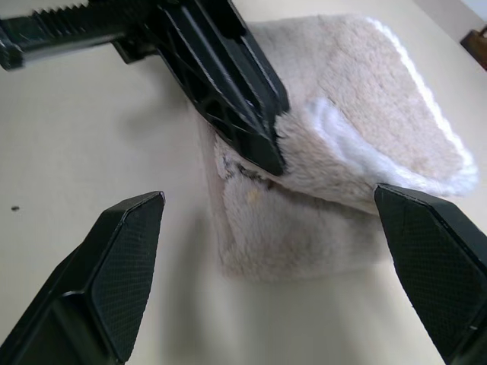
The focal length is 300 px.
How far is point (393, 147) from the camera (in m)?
0.121
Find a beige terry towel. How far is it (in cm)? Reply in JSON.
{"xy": [364, 125], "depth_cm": 12.2}
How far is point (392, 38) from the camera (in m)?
0.139
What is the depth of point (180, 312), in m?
0.120
